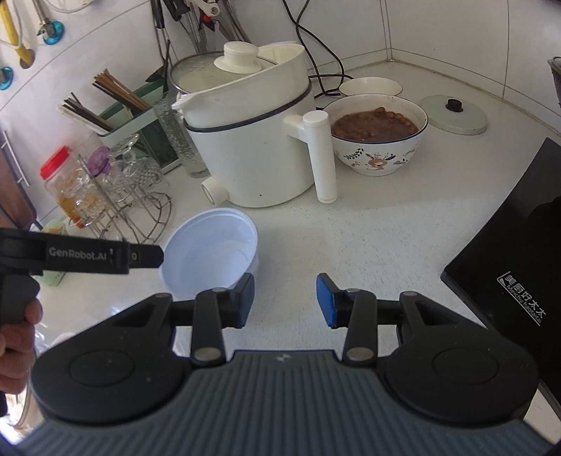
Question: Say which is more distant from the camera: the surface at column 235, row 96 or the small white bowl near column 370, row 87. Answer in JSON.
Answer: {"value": "small white bowl near column 370, row 87"}

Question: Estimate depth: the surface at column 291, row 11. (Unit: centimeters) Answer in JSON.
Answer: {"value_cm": 47.5}

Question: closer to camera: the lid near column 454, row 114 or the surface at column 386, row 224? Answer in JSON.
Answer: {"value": "surface at column 386, row 224"}

